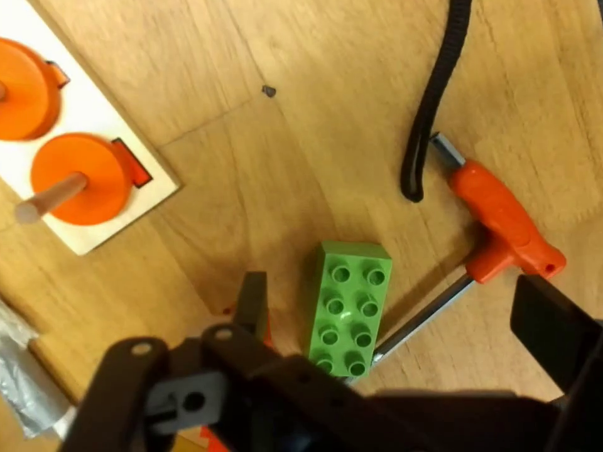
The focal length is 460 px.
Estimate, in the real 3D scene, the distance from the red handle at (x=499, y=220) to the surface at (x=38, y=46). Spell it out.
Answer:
Twenty centimetres.
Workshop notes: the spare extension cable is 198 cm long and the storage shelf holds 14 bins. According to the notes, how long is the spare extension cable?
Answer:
The spare extension cable is 198 cm long.
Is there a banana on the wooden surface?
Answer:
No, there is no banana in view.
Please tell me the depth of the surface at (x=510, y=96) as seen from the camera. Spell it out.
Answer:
Twenty-one centimetres.
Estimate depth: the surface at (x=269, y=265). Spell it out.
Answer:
Twenty-two centimetres.
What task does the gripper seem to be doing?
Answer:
It seems to be reaching down to pick up a green toy brick.
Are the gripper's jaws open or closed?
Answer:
The gripper's jaws are open.
